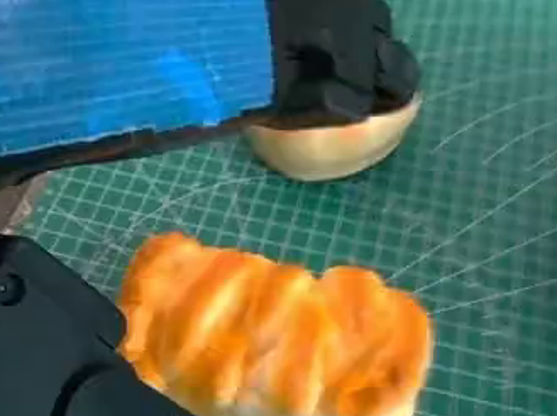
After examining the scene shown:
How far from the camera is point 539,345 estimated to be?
10.03 inches

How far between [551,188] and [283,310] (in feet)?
0.50

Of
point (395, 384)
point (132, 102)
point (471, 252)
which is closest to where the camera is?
point (132, 102)

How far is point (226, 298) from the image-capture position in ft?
0.72

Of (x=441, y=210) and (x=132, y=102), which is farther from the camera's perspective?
(x=441, y=210)

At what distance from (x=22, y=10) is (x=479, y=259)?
0.805ft

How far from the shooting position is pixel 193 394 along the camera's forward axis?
8.42 inches

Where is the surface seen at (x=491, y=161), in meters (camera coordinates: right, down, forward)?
(0.099, -0.022, 0.310)

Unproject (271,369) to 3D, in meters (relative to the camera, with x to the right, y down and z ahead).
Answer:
(-0.002, 0.051, 0.209)

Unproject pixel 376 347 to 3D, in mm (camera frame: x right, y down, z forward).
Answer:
(31, 45, 210)

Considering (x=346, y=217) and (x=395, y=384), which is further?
(x=346, y=217)

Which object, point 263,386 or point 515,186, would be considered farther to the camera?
point 515,186

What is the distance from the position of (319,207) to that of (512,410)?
0.12 m

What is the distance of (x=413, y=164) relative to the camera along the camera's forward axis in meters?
0.31

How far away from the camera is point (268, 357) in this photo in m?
0.21

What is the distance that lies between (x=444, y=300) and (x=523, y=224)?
55 millimetres

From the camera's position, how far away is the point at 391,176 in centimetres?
30.6

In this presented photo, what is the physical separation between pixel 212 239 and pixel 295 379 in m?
0.10

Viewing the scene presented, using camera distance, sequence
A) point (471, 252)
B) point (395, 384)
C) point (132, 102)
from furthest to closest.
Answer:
point (471, 252)
point (395, 384)
point (132, 102)

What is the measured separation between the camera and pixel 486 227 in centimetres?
28.8

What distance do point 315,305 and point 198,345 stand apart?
40mm

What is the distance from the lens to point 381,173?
30.7 cm

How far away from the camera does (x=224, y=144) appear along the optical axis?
0.32 metres
